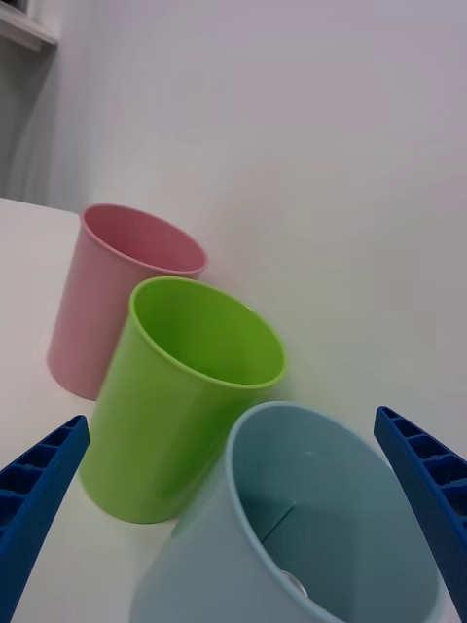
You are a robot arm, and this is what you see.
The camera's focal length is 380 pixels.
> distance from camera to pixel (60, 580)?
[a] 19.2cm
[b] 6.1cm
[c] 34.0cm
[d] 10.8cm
c
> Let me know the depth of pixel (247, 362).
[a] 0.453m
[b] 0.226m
a
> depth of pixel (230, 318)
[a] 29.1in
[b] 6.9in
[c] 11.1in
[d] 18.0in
d
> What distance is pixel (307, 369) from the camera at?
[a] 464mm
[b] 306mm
a
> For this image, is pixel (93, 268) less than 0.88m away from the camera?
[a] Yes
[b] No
a
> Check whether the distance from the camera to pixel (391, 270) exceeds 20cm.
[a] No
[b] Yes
b
